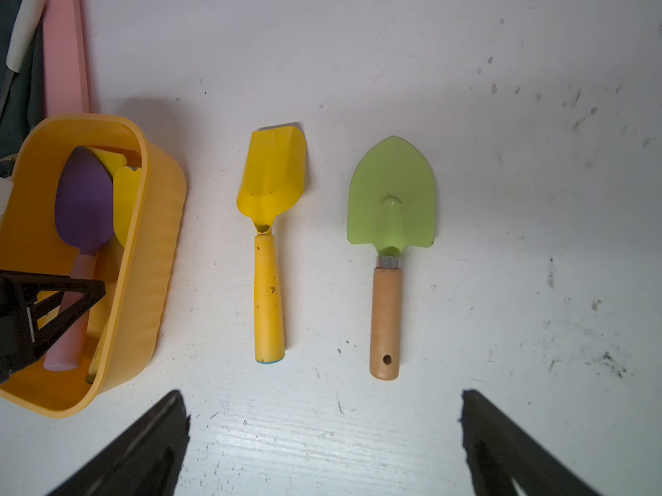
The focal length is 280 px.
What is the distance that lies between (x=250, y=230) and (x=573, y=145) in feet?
0.918

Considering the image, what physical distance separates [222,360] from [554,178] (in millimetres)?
319

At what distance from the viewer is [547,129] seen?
0.233 metres

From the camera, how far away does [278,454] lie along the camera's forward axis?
0.789 ft

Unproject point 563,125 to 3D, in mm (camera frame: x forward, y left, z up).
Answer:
(231, -186, 92)

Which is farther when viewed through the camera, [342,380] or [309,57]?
[309,57]

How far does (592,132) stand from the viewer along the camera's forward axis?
0.227 meters

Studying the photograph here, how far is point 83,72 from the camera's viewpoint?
333 mm

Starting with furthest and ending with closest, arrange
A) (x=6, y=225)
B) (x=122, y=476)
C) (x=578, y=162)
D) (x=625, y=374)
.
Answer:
1. (x=6, y=225)
2. (x=578, y=162)
3. (x=625, y=374)
4. (x=122, y=476)

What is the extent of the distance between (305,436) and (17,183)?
34.5 cm

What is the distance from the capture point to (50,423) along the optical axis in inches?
11.32

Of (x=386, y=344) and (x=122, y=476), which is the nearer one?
(x=122, y=476)

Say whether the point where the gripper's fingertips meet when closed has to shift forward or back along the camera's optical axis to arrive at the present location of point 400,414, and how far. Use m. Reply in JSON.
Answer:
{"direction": "forward", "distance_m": 0.132}

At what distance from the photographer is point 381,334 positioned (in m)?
0.215

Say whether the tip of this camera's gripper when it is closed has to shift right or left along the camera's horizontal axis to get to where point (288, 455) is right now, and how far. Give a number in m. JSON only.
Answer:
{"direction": "left", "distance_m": 0.034}

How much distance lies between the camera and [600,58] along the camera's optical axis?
0.763ft

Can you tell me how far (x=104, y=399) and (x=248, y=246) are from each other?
0.699ft

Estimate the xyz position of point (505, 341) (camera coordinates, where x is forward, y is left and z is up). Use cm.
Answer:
(22.0, -13.3, -6.7)

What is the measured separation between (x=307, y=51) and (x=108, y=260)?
11.65 inches

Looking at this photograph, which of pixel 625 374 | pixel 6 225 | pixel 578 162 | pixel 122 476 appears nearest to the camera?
pixel 122 476

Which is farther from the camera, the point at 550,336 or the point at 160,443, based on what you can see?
the point at 550,336

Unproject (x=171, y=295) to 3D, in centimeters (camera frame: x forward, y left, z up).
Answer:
(27.7, 16.3, -4.5)

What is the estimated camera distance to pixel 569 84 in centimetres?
23.4

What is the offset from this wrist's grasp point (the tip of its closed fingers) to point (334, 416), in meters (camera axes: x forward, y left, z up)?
(0.141, -0.006, -0.083)

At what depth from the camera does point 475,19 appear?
255 mm

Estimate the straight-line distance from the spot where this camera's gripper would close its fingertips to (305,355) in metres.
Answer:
0.157

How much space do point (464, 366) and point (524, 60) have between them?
0.801 feet
